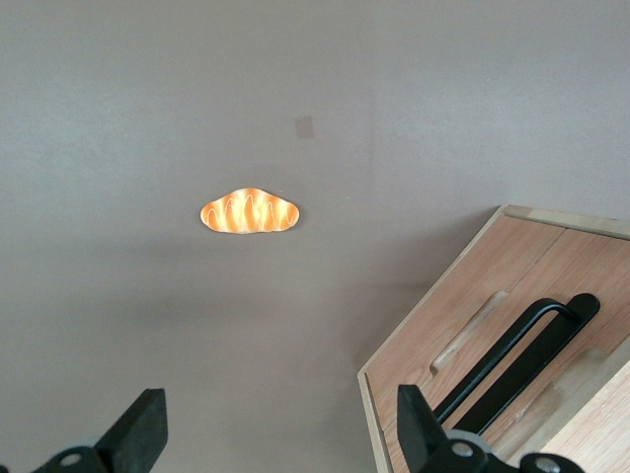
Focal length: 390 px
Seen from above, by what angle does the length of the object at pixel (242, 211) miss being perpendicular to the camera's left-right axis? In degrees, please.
Approx. 87 deg
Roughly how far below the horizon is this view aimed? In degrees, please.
Approx. 82 deg
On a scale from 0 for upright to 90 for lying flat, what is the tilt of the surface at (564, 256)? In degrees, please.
Approx. 1 deg
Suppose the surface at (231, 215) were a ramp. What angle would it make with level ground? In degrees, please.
Approx. 0 deg
